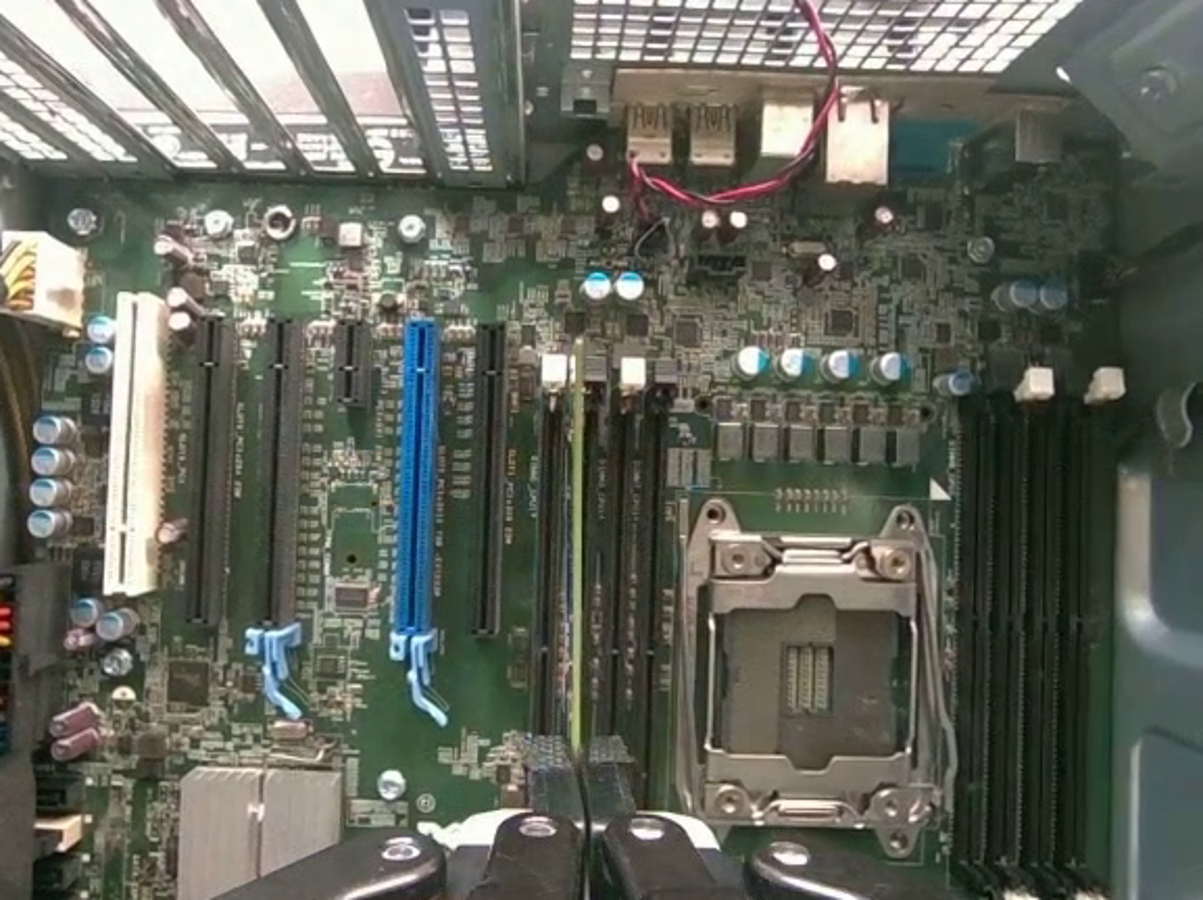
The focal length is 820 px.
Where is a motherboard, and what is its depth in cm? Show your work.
Location: (436, 478)
Opposite edges: (71, 564), (1085, 510)
Apparent size = sqrt((1085 - 71)^2 + (564 - 510)^2) = 1015 px
Physical size ≈ 29.9 cm
Depth = focal length * physical size / apparent size = 820 * 29.9 / 1015 = 24.2 cm
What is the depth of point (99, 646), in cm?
24.1
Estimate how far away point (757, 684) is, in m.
0.24
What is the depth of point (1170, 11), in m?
0.17
